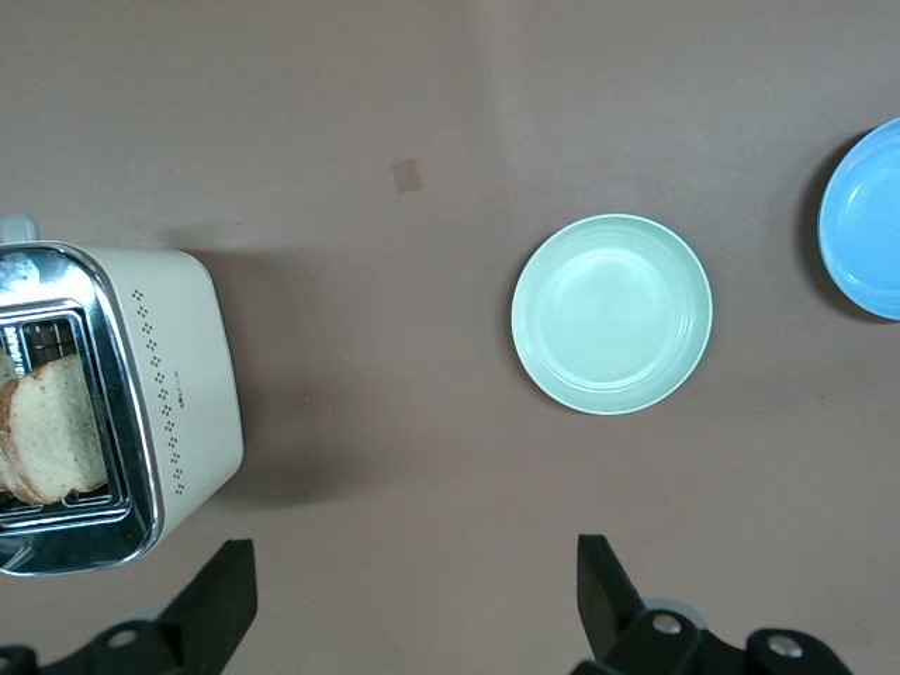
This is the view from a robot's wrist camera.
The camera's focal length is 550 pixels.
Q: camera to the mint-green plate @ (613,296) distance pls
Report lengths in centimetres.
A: approx. 54.9 centimetres
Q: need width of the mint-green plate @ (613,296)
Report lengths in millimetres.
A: approx. 199 millimetres
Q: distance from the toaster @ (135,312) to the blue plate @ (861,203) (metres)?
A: approx. 0.664 metres
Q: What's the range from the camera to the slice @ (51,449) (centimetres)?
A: approx. 37.8 centimetres
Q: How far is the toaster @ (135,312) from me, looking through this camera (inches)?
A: approx. 16.0 inches
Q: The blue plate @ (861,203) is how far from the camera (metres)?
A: approx. 0.534 metres
